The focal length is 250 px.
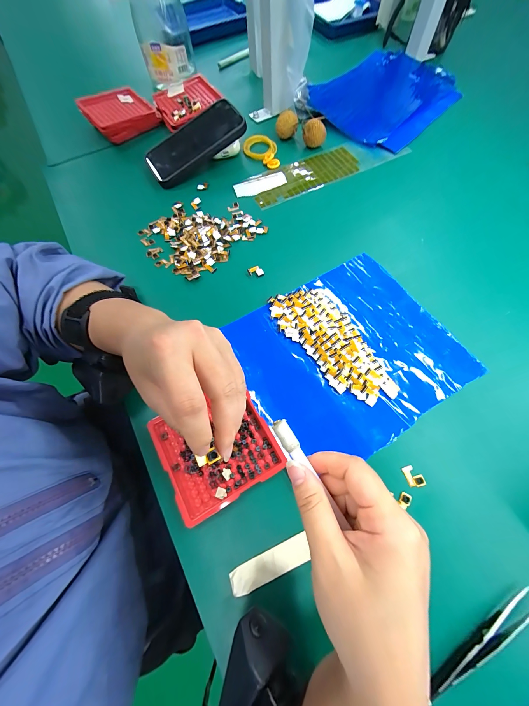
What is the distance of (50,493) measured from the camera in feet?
0.632

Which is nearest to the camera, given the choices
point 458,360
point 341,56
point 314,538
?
point 314,538

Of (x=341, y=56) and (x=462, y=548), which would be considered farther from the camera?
(x=341, y=56)

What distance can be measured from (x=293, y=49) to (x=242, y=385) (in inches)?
20.97

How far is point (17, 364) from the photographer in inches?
9.20

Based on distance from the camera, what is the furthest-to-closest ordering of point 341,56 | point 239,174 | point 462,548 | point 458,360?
point 341,56
point 239,174
point 458,360
point 462,548

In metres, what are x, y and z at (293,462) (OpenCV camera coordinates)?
(0.019, 0.071, 0.164)

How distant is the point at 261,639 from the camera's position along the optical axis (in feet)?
0.503

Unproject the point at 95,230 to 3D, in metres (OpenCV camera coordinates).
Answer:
(-0.304, -0.220, 0.450)

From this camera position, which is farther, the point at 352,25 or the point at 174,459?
the point at 352,25

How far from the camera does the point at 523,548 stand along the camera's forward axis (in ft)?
0.696

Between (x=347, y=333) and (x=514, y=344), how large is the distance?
0.706 ft

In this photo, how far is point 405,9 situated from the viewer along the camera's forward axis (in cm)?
54.8

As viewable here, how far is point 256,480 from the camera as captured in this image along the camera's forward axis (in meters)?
0.226

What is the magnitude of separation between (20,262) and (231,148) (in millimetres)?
339

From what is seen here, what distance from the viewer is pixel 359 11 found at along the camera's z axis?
0.579m

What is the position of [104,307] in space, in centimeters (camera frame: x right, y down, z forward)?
(-13.9, -4.0, 21.9)

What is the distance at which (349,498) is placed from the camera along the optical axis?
174 millimetres

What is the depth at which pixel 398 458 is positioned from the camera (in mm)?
233

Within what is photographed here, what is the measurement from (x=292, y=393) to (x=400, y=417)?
0.353ft

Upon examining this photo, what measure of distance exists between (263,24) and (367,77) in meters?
0.251

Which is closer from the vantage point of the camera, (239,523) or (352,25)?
(239,523)

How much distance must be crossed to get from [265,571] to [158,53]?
2.532 ft
